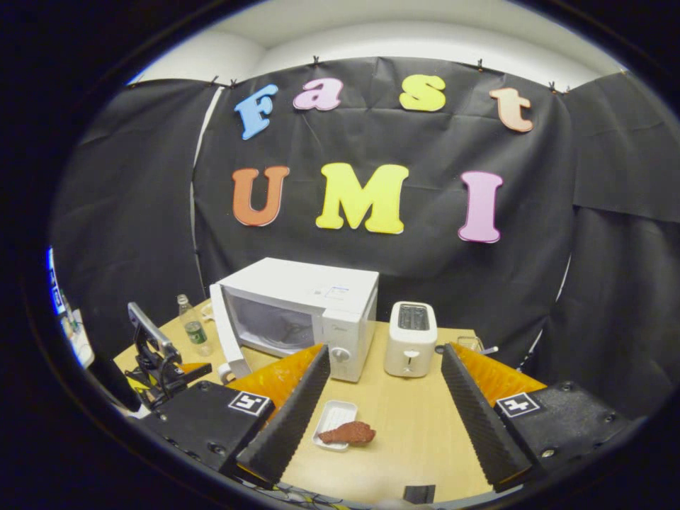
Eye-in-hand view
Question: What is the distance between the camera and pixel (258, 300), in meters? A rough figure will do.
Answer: Estimated at 0.52 meters.

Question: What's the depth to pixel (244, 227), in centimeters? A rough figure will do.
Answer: Close to 102 centimeters.

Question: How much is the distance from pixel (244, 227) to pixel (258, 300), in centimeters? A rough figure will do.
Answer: ~62 centimeters

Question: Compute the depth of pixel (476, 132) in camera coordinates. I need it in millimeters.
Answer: 648 millimeters.

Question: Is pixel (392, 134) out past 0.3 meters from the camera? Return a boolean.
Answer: True

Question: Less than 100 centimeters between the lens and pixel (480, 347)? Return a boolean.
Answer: True

